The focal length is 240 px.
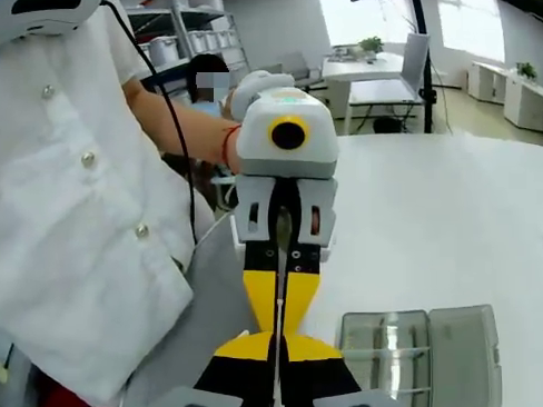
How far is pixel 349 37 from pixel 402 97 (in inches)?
159.40

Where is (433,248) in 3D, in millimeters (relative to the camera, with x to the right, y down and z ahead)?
(291, 74, 344)

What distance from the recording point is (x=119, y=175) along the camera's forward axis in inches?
7.29

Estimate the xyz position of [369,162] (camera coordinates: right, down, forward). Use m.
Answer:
(0.265, -0.115, 0.595)

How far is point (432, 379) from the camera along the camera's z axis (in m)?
0.16

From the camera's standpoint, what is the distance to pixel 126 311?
0.16 m

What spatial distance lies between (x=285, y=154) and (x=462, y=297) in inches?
13.83

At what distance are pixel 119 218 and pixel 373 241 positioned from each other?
393mm

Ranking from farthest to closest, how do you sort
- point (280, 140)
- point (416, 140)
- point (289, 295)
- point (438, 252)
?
point (416, 140) → point (438, 252) → point (280, 140) → point (289, 295)

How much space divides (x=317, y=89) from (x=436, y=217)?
424.0 centimetres

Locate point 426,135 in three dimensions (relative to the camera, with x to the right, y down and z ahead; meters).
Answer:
(0.520, -0.248, 0.650)

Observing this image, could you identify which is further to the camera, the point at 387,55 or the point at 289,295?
the point at 387,55

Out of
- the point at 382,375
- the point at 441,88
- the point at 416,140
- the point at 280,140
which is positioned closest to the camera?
the point at 280,140

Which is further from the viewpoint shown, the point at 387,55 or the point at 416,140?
the point at 387,55

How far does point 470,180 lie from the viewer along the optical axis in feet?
1.44

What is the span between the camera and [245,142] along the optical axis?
169mm

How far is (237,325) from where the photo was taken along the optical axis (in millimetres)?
289

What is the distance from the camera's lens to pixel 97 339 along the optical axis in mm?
134

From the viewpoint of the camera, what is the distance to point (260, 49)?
3570 millimetres

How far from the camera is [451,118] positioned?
7.595ft

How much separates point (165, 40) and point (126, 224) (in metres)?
1.99

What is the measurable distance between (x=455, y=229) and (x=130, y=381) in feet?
1.84
